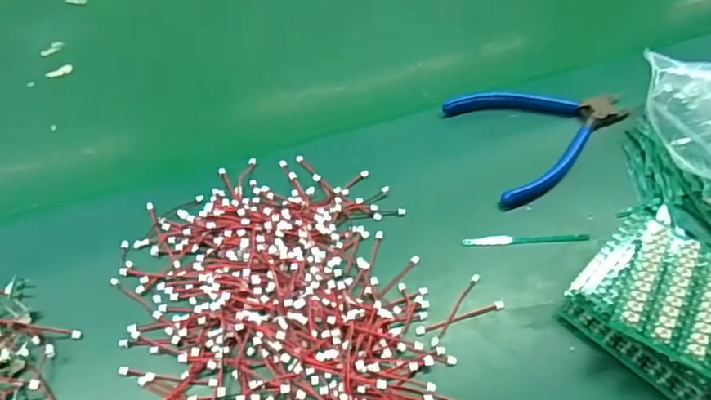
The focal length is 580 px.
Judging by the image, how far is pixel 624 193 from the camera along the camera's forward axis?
1.370 feet

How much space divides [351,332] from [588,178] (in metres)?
0.221

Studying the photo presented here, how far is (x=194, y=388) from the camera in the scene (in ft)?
1.086

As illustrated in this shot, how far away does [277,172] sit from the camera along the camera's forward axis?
1.391 ft

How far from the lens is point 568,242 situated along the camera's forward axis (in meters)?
0.393

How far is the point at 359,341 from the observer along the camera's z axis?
340mm

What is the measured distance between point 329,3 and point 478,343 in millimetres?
583

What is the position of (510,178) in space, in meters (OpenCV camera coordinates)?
(0.113, -0.016, 0.423)

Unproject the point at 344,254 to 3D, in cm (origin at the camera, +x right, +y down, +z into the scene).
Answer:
(-0.7, 3.6, 38.1)

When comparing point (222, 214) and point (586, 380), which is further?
point (222, 214)

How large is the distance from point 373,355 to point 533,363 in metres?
0.095

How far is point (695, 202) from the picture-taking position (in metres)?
0.405

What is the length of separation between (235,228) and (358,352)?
0.116 meters

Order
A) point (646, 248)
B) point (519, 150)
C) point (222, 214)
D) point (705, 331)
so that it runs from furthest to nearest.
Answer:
point (519, 150) > point (222, 214) > point (646, 248) > point (705, 331)

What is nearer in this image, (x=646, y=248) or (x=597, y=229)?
(x=646, y=248)

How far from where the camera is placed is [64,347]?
34.7cm

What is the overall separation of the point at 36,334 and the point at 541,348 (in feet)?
1.000

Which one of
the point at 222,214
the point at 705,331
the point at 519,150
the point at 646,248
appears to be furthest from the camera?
the point at 519,150

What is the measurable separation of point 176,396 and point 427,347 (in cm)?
14.8

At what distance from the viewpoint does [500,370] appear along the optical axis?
1.115 ft

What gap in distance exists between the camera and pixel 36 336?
347 millimetres

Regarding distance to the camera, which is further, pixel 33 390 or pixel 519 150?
pixel 519 150

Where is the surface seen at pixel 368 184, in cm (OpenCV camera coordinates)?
(1.0, -1.2, 41.9)
